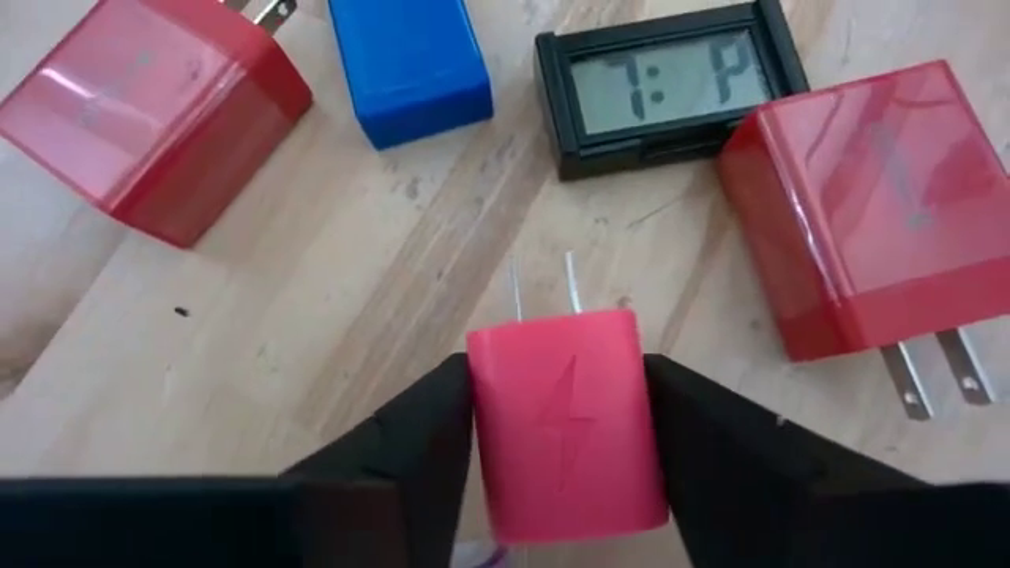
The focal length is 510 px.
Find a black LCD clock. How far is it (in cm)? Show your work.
Pixel: (671, 87)
Endpoints: (544, 109), (799, 64)
Size in pixels = sqrt((799 - 544)^2 + (109 - 64)^2) = 259 px
Real size: about 6.3 cm
Depth = focal length * real size / size in pixels = 510 * 6.3 / 259 = 12.4 cm
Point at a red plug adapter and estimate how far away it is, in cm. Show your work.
Pixel: (564, 418)
Endpoints: (475, 414), (643, 386)
Size in pixels = sqrt((643 - 475)^2 + (414 - 386)^2) = 170 px
Real size: about 3.0 cm
Depth = focal length * real size / size in pixels = 510 * 3.0 / 170 = 9.0 cm
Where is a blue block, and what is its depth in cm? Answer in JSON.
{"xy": [409, 63], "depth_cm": 12.9}
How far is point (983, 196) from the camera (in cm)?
10.4
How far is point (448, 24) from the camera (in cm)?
13.2
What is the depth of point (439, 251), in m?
0.13
